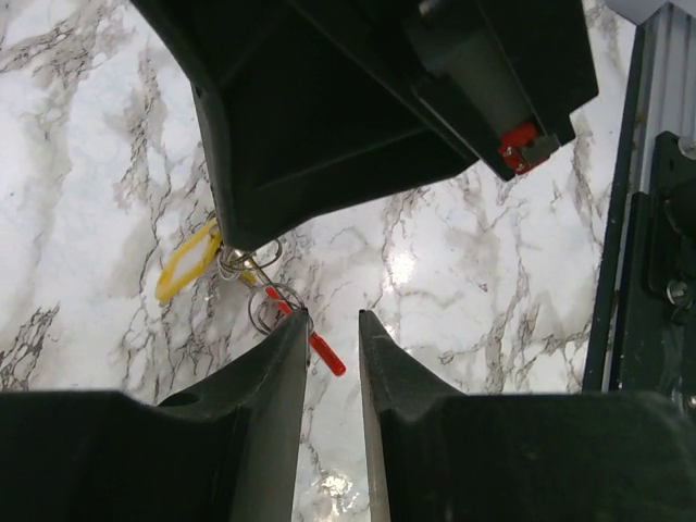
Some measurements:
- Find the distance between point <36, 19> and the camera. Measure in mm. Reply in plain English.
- 301 mm from the camera.
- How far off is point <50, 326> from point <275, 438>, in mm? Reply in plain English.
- Best guess: 229 mm.
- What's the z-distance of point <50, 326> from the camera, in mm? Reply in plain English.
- Estimated at 252 mm.
